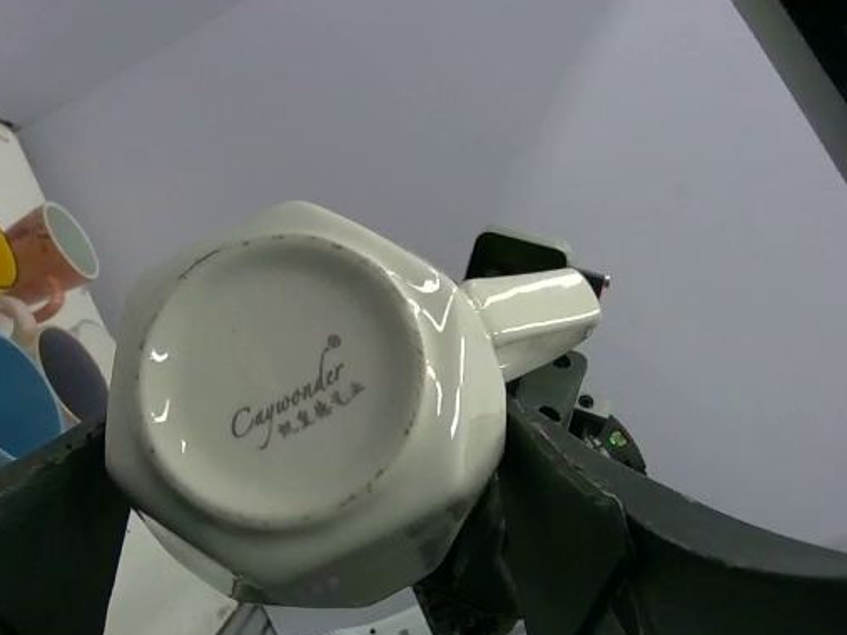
the white mug near [308, 425], width
(in inches) Tell me briefly.
The estimated width of the white mug near [308, 425] is 2.8 inches.
the depth at the white mug near [308, 425]? (in inches) Tell me briefly.
The white mug near [308, 425] sits 4.2 inches from the camera.
